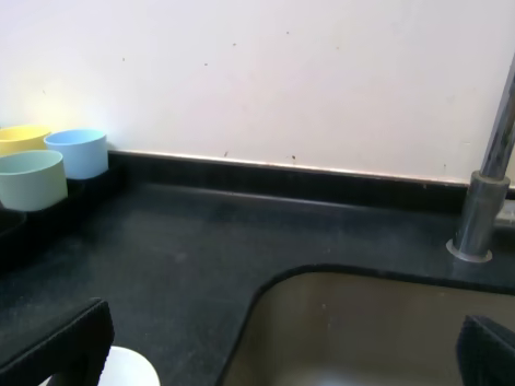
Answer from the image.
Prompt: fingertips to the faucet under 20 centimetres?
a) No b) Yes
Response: a

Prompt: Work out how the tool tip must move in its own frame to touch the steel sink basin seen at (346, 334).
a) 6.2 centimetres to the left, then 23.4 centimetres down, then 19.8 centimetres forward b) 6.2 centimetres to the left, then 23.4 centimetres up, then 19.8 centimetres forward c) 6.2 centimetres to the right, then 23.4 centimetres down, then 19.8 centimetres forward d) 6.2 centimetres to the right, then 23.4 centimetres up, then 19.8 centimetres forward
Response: c

